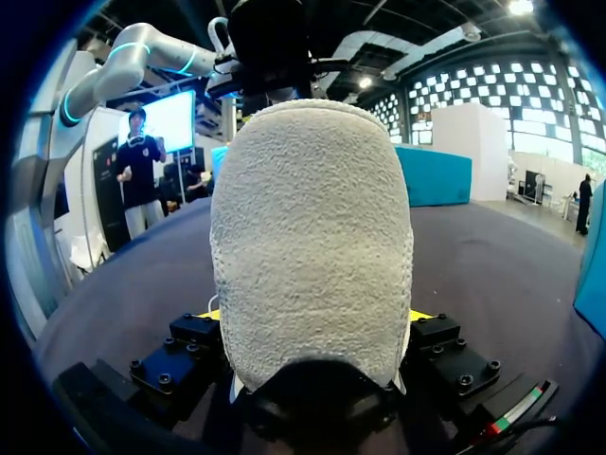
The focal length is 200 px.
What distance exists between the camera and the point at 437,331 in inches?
2.48

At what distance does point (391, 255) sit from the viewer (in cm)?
5.7

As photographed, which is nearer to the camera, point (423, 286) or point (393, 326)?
point (393, 326)

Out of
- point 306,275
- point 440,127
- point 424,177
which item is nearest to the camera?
point 306,275

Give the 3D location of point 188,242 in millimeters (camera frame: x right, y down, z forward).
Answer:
(-224, 16, 300)

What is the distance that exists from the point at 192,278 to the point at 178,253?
99 millimetres

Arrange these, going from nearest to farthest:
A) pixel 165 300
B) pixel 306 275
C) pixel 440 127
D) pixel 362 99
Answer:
pixel 306 275
pixel 165 300
pixel 440 127
pixel 362 99

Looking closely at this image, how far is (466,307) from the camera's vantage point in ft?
0.41

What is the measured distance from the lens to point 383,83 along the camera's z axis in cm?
493.8

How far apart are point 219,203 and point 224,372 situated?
73 millimetres

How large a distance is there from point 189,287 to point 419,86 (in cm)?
692.6

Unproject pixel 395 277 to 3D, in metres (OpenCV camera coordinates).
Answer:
(0.024, 0.013, 0.056)

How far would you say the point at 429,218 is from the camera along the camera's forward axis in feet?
1.15

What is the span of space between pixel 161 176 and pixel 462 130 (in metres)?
6.81

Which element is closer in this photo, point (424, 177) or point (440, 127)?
point (424, 177)

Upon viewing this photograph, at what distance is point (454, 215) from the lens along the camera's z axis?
1.185 ft

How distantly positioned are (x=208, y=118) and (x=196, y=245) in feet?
20.08

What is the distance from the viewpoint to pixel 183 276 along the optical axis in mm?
195

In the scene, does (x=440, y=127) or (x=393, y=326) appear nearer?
(x=393, y=326)

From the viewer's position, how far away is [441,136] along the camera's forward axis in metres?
4.12

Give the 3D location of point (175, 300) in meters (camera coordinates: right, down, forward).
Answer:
(-0.139, 0.066, 0.153)

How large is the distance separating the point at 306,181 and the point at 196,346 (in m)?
0.07

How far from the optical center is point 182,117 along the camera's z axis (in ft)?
4.58
